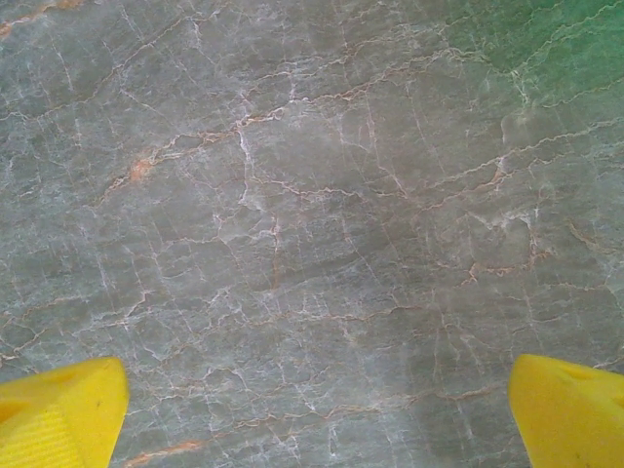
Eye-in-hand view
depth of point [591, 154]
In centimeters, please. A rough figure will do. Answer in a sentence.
Point [591, 154] sits 19 cm from the camera.
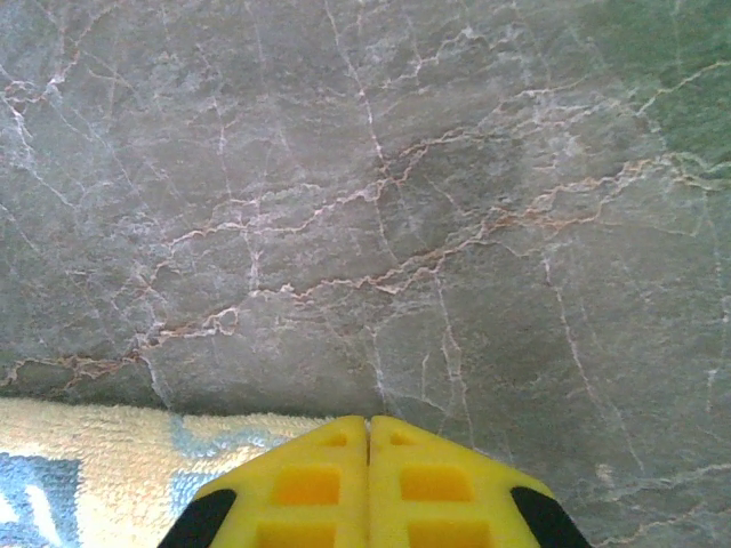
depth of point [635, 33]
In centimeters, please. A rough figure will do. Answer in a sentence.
Point [635, 33] sits 8 cm from the camera.
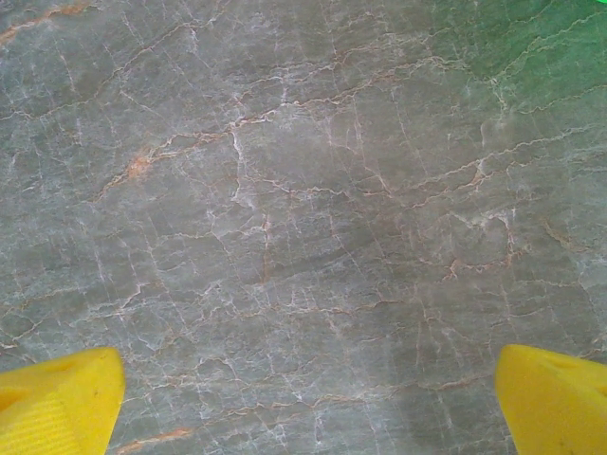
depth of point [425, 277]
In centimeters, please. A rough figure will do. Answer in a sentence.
Point [425, 277] sits 21 cm from the camera.
